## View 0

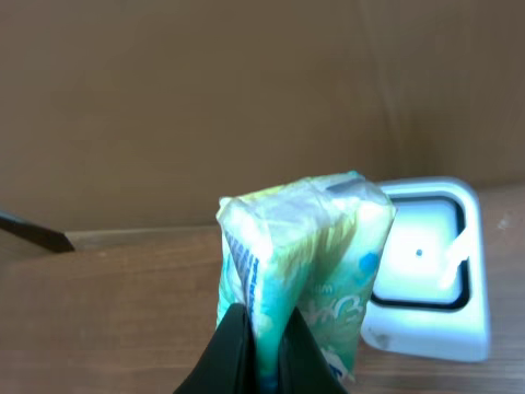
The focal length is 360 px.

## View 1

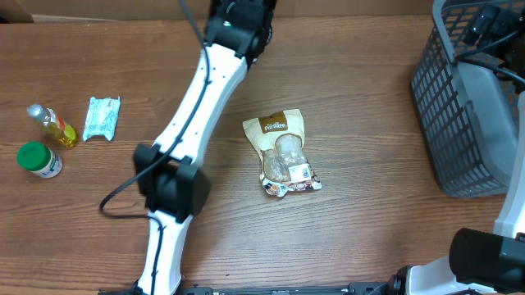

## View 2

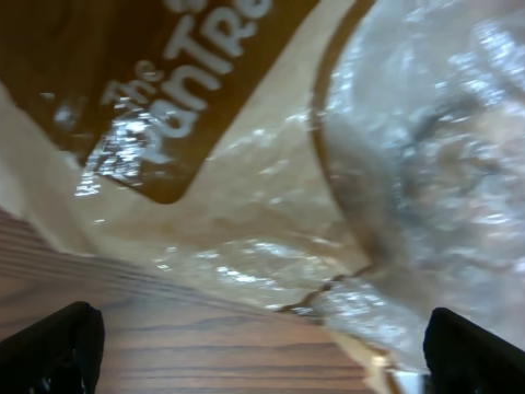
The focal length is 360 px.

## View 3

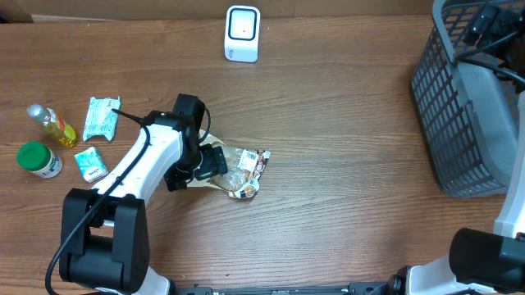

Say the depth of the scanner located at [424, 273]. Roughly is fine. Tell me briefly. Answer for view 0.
Relative to the camera, the scanner located at [424, 273] sits at a depth of 0.26 m.
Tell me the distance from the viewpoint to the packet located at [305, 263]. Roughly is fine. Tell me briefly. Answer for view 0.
The z-distance from the camera to the packet located at [305, 263] is 0.08 m.
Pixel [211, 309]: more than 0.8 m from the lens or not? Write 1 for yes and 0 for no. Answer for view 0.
0
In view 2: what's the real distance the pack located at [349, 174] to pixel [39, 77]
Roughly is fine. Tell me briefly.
From the pack located at [349, 174] to pixel [39, 77] it is 0.09 m.
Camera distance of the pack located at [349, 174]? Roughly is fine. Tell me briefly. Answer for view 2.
The estimated depth of the pack located at [349, 174] from the camera is 0.12 m.
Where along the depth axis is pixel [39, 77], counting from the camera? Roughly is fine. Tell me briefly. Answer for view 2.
Measured from the camera, pixel [39, 77] is 0.10 m away.
